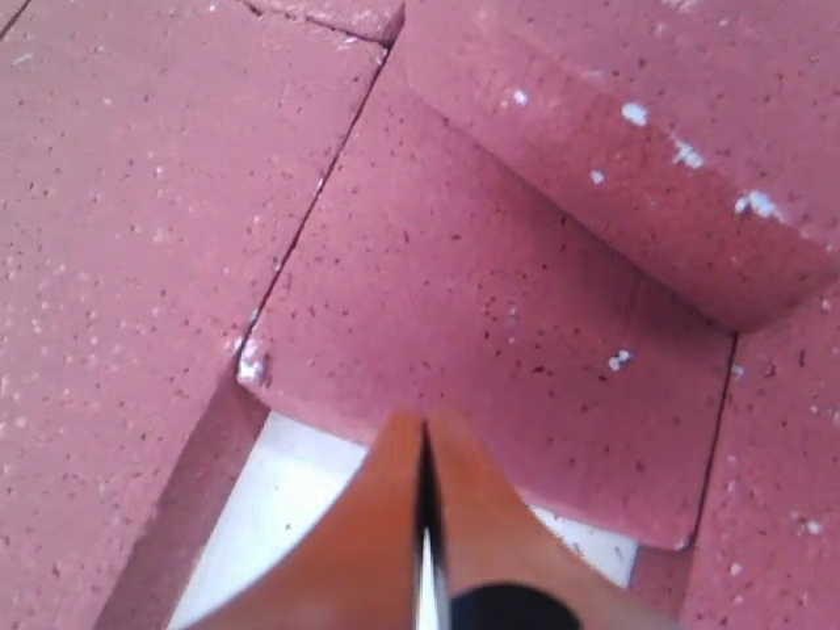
To line up with the bricks, the gripper must shift right.
Only counting the approach direction, the bricks is forward of the fingertip plane by 6.2 centimeters.
To aim directly at the bricks, the end effector must shift, in its own camera frame, up.
